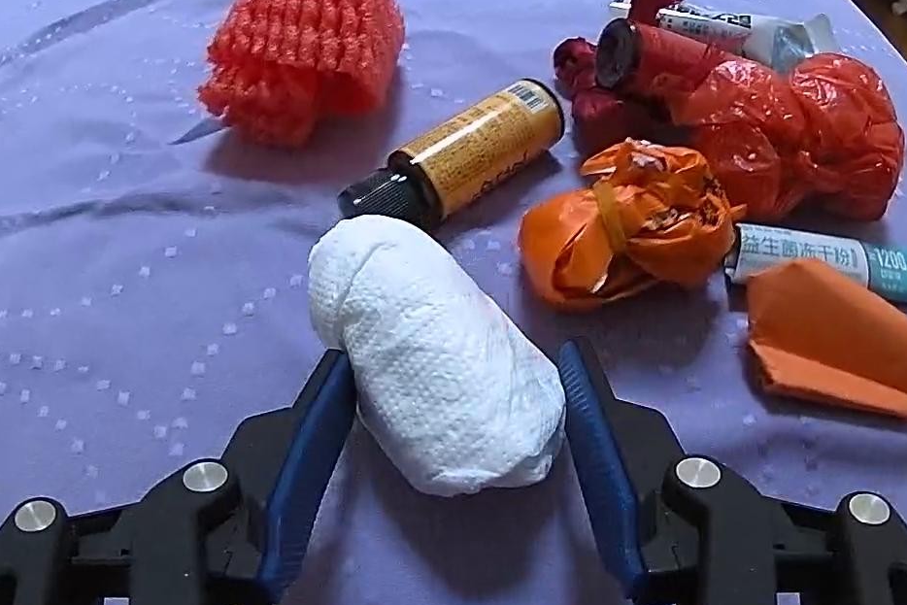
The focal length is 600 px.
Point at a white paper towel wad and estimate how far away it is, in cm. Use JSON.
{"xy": [465, 405], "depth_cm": 10.0}
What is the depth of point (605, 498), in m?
0.081
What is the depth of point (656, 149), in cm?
13.6
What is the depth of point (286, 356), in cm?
14.2
